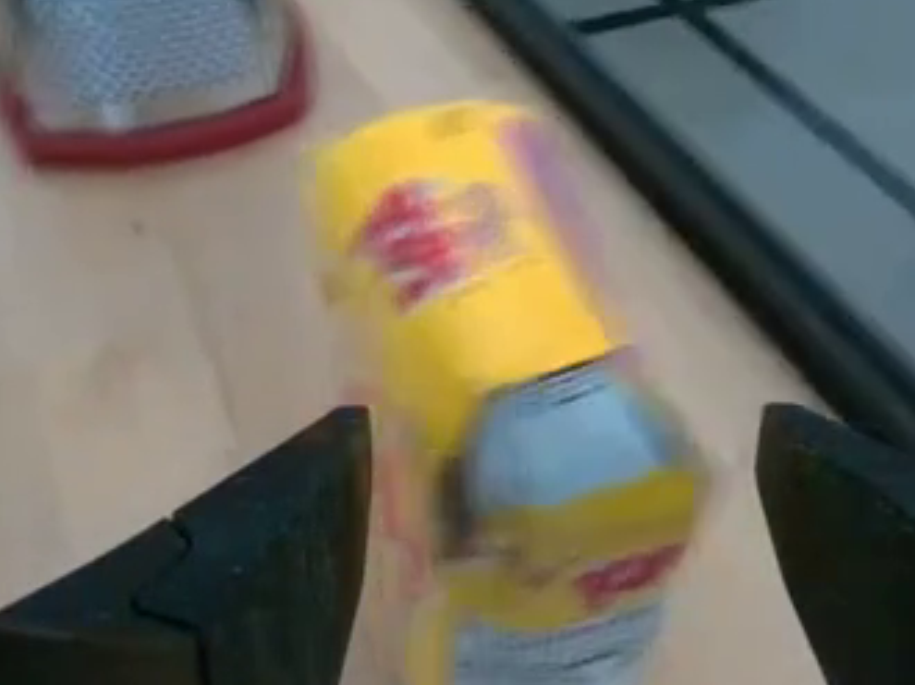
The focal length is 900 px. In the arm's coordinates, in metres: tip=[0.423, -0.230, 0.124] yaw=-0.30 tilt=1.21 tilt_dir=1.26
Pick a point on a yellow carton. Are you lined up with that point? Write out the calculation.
Yellow carton: at (542, 475)
Where the gripper would land, going straight down: (560, 441)
Error right in the image ≈ -0.003 m
Error up in the image ≈ -0.010 m
Image right, in the arm's axes = (cos(yaw), sin(yaw)) = (cos(-0.30), sin(-0.30)) = (0.955, -0.296)
Image up, in the arm's axes = (-sin(yaw), cos(yaw)) = (0.296, 0.955)
Move = error right × image right + error up × image up = -0.003 × (0.955, -0.296) + (-0.010) × (0.296, 0.955) = (-0.006, -0.009) m
Goal = tip + move = (0.423, -0.230) + (-0.006, -0.009) = (0.417, -0.239) m
Distance to move = √((-0.006)² + (-0.009)²) = 0.011 m
Lined up (within 0.02 m)? 0.011 < 0.02, so yes
